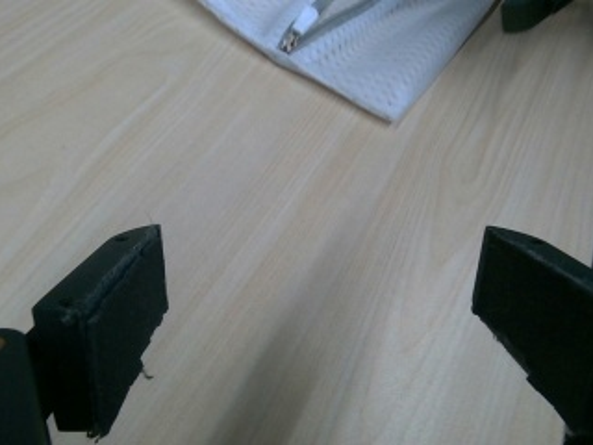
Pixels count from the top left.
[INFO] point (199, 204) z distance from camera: 17.6 cm.
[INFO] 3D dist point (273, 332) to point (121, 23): 18.7 cm.
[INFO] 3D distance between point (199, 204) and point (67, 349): 11.9 cm.
